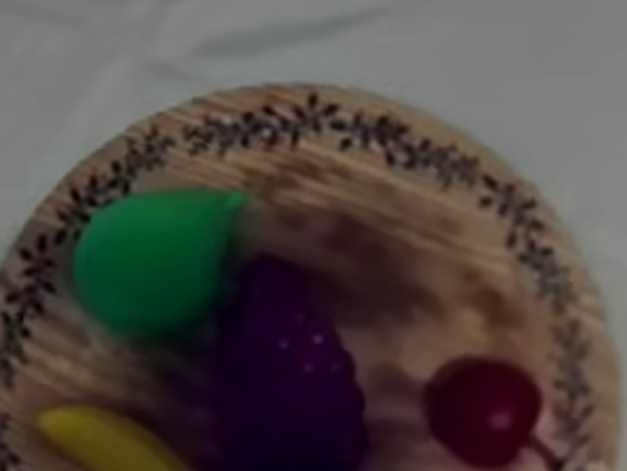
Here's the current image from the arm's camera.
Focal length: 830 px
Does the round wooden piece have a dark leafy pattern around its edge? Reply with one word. Yes
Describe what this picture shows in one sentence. Toy fruits in green, purple, red and yellow sit on a round wooden board with a leafy border, on a pale cloth-like surface.
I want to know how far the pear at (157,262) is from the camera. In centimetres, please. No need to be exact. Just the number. 34
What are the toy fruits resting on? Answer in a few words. A round wooden board
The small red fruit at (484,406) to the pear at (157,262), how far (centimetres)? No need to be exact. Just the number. 15
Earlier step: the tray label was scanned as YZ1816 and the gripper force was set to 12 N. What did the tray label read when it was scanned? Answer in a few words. YZ1816
